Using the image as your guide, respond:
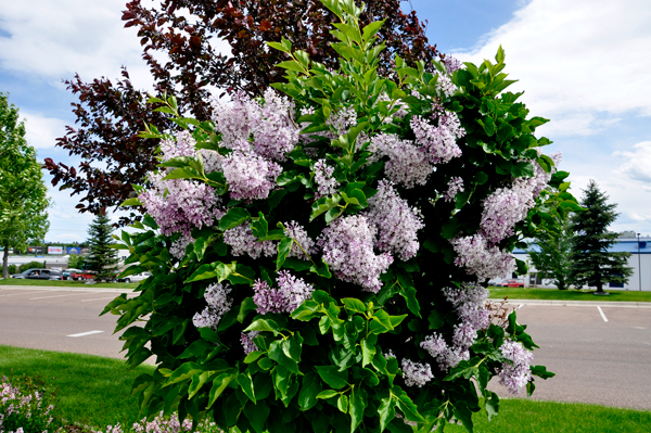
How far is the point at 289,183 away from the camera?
2004 mm

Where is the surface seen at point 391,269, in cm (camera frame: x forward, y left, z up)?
(206, -33, -27)

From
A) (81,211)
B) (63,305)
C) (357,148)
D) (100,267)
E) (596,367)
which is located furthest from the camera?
(100,267)

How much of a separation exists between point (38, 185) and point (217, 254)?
102ft

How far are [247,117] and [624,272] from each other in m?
29.3

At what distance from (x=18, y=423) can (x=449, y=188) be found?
440cm

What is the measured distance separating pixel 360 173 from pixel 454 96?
0.65 meters

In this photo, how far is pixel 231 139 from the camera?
7.27 feet

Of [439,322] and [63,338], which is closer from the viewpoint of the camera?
[439,322]

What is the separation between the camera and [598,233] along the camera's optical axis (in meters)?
25.0

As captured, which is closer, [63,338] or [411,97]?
[411,97]

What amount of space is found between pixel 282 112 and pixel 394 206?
783 mm

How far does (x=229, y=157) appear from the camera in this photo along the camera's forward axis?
1899mm

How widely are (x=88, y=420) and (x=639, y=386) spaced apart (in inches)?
315

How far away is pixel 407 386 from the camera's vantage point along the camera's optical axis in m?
2.40

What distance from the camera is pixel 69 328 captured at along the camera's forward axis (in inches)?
464

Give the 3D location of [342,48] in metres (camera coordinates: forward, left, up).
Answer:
(2.08, -0.08, 0.85)

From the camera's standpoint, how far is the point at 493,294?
2448 cm

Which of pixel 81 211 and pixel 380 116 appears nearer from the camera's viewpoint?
pixel 380 116

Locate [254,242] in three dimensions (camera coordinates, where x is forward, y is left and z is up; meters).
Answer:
(1.93, 0.33, -0.12)

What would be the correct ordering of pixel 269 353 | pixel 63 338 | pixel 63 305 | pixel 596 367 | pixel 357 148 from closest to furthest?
1. pixel 269 353
2. pixel 357 148
3. pixel 596 367
4. pixel 63 338
5. pixel 63 305

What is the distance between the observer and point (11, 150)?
24.6 metres

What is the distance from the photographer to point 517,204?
6.59ft
